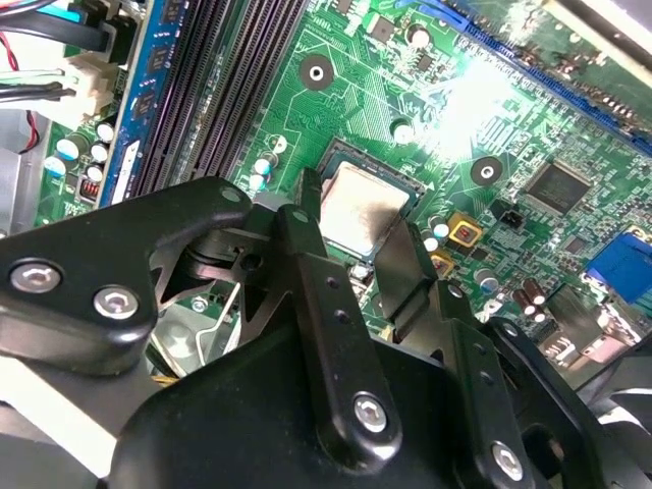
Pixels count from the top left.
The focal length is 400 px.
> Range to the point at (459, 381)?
8.3 cm
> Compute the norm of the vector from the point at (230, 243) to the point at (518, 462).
7.9 cm
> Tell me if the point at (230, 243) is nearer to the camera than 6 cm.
no
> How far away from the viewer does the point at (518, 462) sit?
6.9 cm
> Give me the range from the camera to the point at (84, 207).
17.1 cm
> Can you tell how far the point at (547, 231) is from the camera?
17.2 cm
